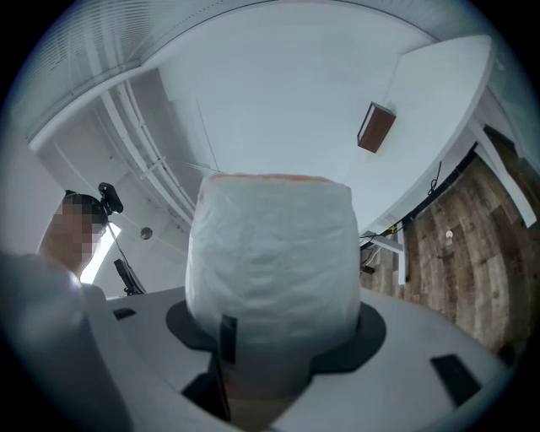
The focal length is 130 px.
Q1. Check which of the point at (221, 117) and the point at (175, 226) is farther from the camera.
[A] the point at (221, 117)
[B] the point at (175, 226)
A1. B

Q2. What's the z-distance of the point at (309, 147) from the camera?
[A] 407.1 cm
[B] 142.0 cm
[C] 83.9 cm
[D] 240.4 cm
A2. C

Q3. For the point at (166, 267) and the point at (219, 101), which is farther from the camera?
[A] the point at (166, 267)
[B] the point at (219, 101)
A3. A

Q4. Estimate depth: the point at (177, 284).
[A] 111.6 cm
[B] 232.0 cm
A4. B

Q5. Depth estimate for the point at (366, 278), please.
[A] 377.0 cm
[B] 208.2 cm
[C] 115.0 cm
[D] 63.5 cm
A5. C

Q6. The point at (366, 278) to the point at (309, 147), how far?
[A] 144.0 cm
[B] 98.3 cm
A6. A

